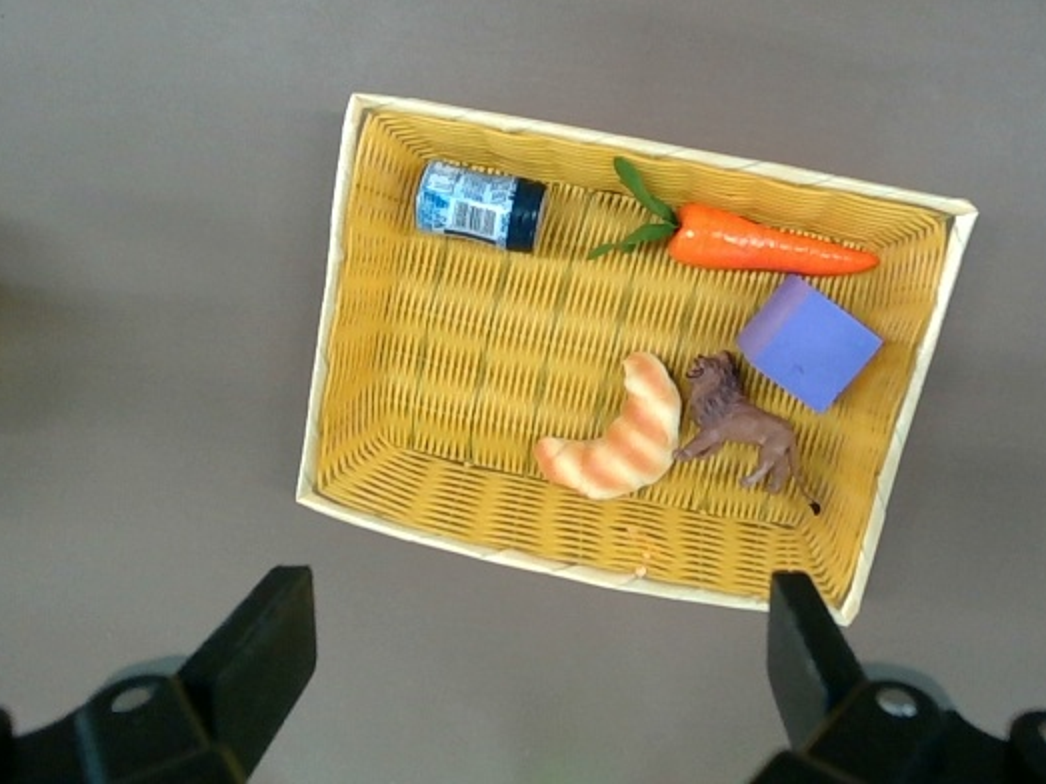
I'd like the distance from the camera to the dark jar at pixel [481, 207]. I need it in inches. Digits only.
16.8

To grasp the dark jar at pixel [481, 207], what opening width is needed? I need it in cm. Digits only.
3.7

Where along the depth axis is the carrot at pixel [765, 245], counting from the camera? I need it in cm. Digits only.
45.1

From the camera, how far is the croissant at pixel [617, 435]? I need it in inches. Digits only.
18.4

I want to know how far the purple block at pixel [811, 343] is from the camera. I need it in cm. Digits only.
43.7

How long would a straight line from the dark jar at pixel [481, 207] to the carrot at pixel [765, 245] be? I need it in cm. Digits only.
16.4

